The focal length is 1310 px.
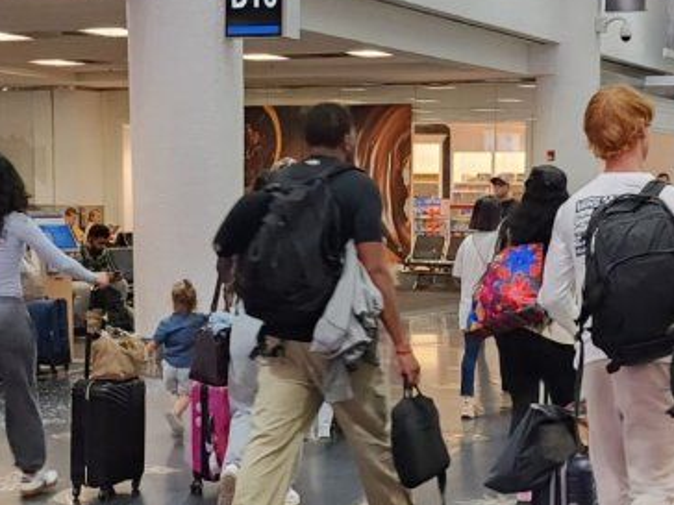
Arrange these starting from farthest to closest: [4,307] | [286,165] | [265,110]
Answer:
[265,110], [4,307], [286,165]

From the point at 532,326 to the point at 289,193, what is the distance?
1340 millimetres

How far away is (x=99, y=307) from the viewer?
11.5 m

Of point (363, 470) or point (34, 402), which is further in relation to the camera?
point (34, 402)

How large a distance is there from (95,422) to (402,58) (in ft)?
39.4

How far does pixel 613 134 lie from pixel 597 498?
1297 millimetres

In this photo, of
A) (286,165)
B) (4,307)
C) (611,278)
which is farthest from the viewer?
(4,307)

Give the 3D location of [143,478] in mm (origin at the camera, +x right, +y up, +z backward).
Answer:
(-1077, -1263, -7309)

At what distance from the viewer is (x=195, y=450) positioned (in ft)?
22.4

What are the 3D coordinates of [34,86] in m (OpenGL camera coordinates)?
(-5.62, 3.08, -25.23)

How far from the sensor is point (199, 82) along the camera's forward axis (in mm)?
11634

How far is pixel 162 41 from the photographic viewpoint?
11.6 meters

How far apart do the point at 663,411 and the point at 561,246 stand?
70 centimetres

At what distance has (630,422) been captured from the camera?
165 inches

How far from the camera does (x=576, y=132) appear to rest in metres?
19.0

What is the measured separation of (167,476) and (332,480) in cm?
93

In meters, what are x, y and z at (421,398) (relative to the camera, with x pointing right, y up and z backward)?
(0.34, -0.58, -5.17)

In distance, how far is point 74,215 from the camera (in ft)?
63.2

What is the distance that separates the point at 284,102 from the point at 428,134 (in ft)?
10.8

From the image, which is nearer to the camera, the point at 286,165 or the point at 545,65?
the point at 286,165

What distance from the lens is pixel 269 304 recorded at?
15.8ft

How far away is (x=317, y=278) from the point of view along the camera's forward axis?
15.7ft

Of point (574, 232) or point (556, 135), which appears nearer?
point (574, 232)
